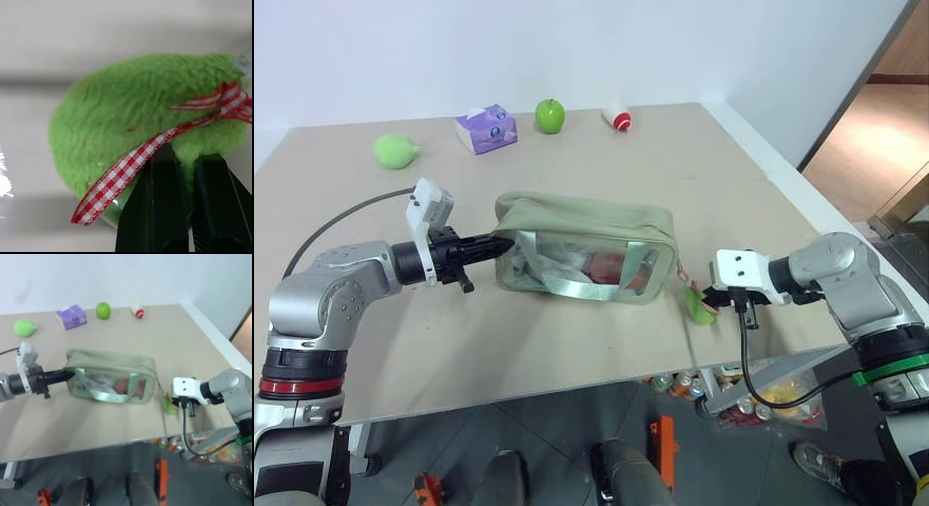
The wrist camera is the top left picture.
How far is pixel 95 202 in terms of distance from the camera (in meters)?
0.082

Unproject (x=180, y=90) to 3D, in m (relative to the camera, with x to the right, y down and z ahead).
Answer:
(0.016, -0.010, 0.083)

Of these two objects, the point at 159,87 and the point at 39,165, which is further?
the point at 39,165

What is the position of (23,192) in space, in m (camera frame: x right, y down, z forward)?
(-0.035, 0.023, 0.104)

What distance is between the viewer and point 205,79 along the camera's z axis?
89 millimetres

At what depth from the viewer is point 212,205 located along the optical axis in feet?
0.214

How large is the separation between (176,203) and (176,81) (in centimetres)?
3.7

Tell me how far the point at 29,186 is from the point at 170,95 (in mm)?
59

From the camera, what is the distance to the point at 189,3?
0.343 feet

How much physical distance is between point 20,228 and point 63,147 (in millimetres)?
37

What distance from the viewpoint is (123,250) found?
6.2 centimetres

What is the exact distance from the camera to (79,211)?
0.278ft

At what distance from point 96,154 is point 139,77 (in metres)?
0.026

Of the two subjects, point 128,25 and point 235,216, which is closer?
point 235,216

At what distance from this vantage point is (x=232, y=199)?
0.223 feet

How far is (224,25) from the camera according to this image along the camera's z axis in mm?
104

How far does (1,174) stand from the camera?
0.103m

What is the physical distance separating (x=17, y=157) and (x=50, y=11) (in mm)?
51

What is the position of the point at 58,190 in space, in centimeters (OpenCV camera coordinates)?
(-2.4, 2.3, 10.5)

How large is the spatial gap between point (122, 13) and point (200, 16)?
1.12 inches

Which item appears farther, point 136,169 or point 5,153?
point 5,153
